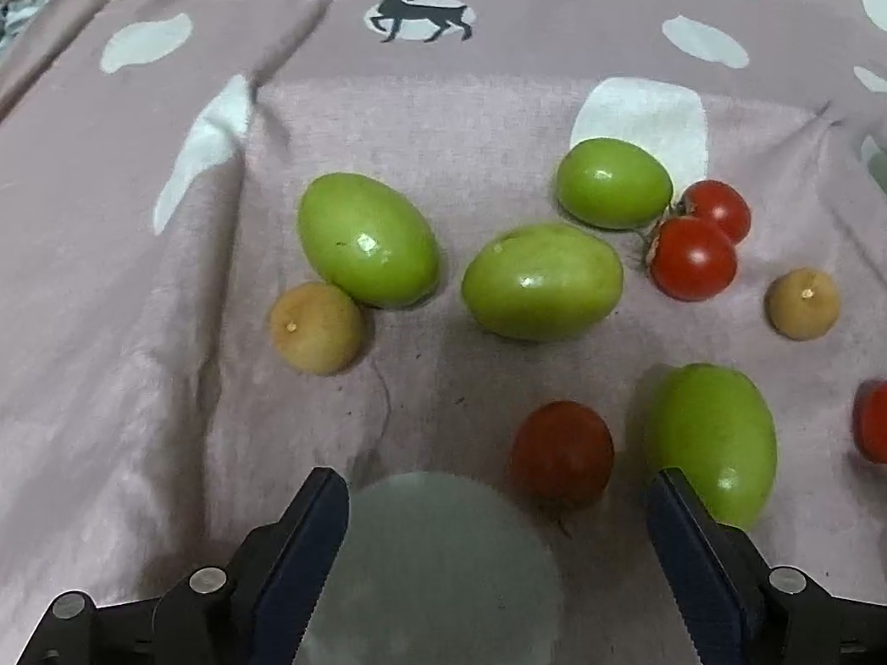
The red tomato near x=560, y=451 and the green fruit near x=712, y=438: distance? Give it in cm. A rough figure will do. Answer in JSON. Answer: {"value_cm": 4}
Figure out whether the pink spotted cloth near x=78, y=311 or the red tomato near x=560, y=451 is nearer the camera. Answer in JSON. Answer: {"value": "red tomato"}
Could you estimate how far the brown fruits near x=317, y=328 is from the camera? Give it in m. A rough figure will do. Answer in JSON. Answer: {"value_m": 0.14}
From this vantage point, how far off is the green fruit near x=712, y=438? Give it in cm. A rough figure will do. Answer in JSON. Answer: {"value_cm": 12}
